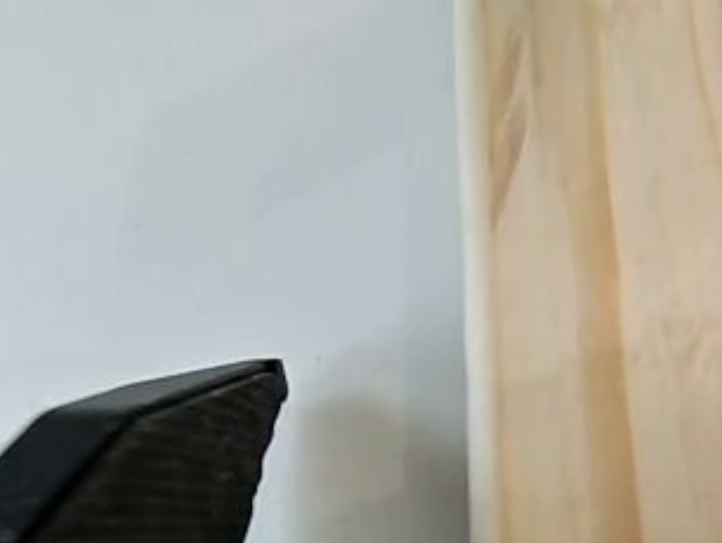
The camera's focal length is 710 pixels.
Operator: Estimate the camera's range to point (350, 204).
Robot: Estimated at 12.4 centimetres.
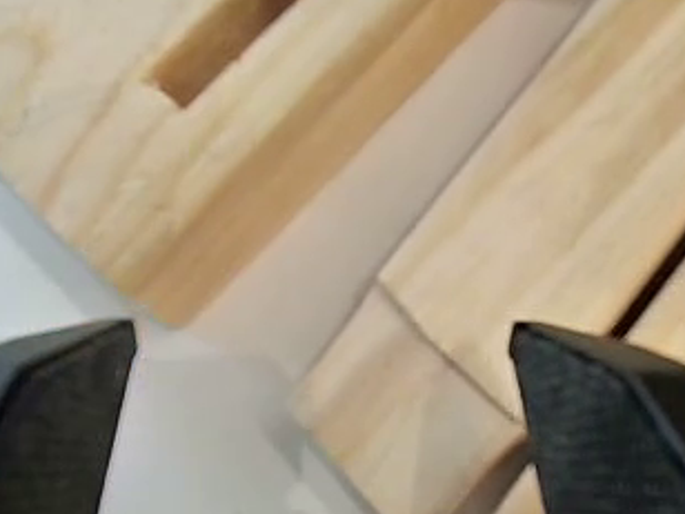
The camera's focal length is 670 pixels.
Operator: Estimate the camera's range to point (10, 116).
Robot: Estimated at 14.5 centimetres.
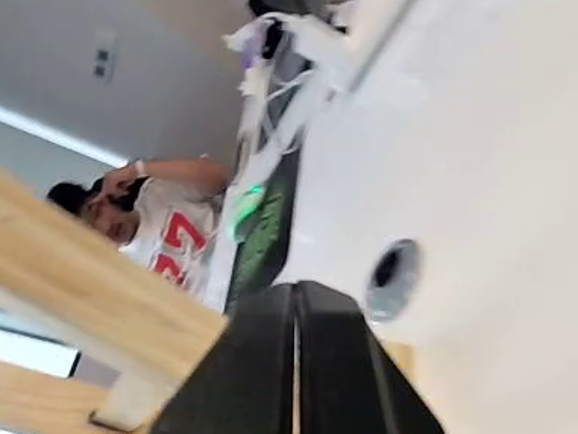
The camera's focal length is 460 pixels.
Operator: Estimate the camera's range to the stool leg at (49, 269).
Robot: Estimated at 16.1 centimetres.
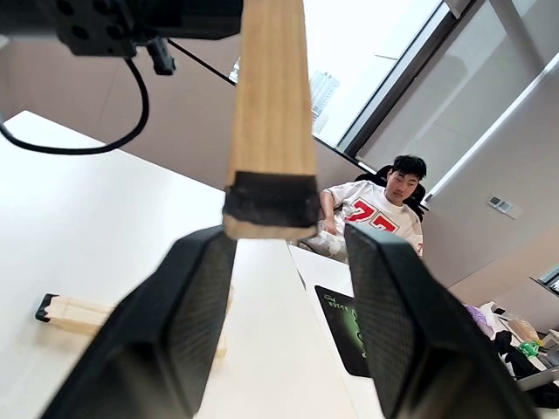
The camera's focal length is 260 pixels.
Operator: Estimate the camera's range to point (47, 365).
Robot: Estimated at 28.0 centimetres.
